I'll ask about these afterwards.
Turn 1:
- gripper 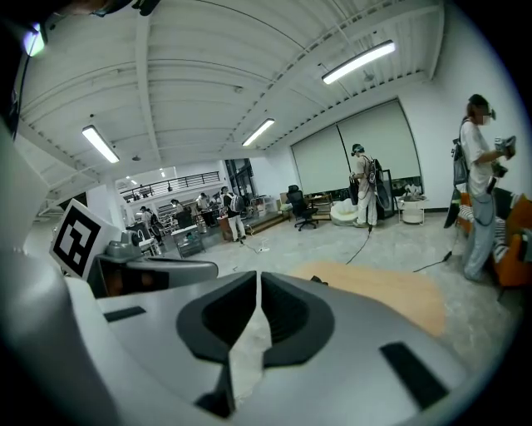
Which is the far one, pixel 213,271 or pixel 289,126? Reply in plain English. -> Comparing pixel 213,271 with pixel 289,126, the object at greater depth is pixel 289,126.
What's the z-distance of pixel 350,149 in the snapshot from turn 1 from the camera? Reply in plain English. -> The distance between the lens and pixel 350,149 in the snapshot from turn 1 is 8.7ft.
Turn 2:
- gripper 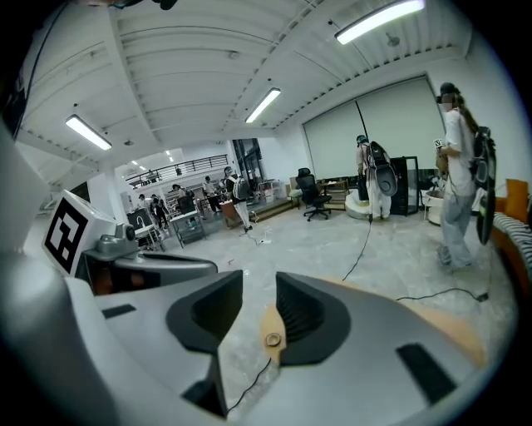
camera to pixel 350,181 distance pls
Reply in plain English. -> The distance from the camera to pixel 350,181 is 9.1ft.
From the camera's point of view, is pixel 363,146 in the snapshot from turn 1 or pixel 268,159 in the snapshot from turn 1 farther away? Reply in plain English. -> Between pixel 268,159 in the snapshot from turn 1 and pixel 363,146 in the snapshot from turn 1, the one lying at greater depth is pixel 268,159 in the snapshot from turn 1.
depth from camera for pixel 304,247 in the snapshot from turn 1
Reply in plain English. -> In camera coordinates, pixel 304,247 in the snapshot from turn 1 has a depth of 7.0ft.
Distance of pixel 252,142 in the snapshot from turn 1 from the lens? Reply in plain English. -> Seen from the camera, pixel 252,142 in the snapshot from turn 1 lies at a depth of 12.3ft.
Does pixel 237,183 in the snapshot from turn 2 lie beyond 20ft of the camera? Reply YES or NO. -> NO
